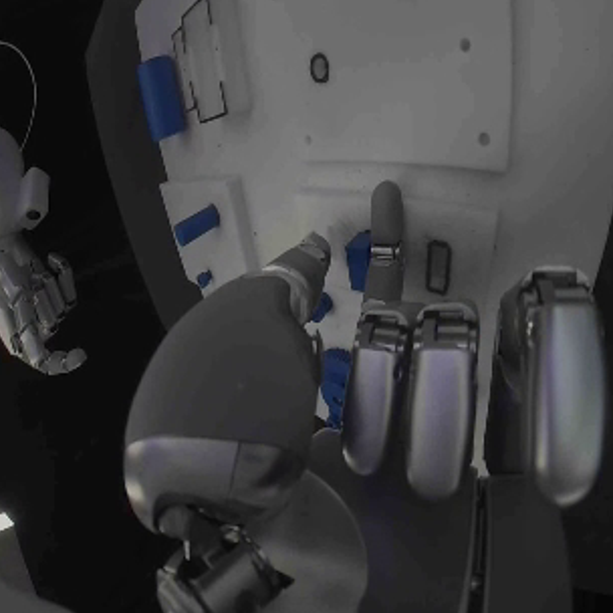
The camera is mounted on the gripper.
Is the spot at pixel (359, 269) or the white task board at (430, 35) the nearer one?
The white task board at (430, 35)

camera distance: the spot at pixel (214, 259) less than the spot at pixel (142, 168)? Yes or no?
Yes

